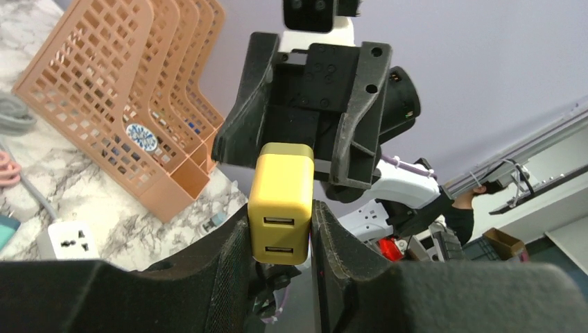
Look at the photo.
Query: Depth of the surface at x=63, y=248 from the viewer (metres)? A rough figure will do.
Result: 0.38 m
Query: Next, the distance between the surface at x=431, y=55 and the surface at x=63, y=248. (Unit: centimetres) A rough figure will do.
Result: 77 cm
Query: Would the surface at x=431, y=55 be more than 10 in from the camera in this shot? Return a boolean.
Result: true
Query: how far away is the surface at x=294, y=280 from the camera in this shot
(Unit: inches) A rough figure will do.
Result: 31 in
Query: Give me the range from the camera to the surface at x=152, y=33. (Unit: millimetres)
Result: 498 mm
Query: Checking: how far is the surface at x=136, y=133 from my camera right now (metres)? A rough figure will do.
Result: 0.53 m
